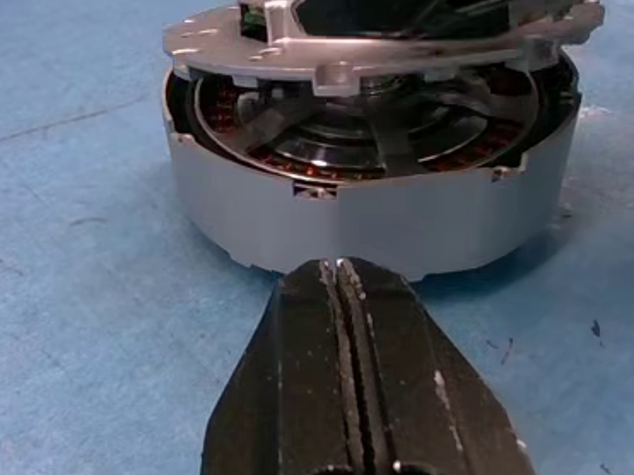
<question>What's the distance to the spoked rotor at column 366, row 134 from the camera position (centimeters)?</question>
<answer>13.3 centimetres</answer>
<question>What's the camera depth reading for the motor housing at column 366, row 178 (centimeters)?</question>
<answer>11.8 centimetres</answer>
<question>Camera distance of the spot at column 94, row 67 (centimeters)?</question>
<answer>23.1 centimetres</answer>
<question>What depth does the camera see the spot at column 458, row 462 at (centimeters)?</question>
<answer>6.4 centimetres</answer>
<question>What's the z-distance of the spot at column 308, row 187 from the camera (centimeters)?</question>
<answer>11.7 centimetres</answer>
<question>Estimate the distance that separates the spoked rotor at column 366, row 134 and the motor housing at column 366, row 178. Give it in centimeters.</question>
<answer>1.8 centimetres</answer>
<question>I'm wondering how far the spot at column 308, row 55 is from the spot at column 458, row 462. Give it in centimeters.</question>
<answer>7.6 centimetres</answer>
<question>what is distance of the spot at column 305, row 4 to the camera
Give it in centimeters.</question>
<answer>11.0 centimetres</answer>
